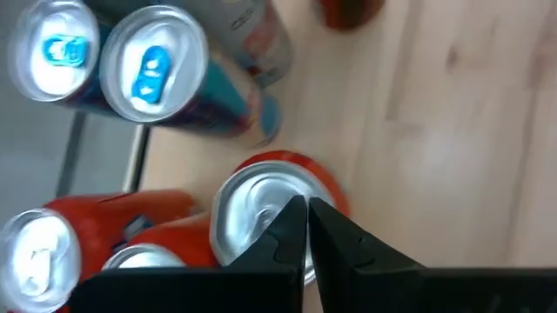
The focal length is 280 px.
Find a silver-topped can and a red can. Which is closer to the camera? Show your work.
Silver-topped can: pixel (58, 34), depth ~ 13.3 cm
Red can: pixel (345, 14), depth ~ 21.1 cm
Compare the depths: 13.3 < 21.1
Closer to the camera: silver-topped can
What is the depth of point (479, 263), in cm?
24.3
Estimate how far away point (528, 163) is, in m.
0.239
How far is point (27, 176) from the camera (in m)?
1.430
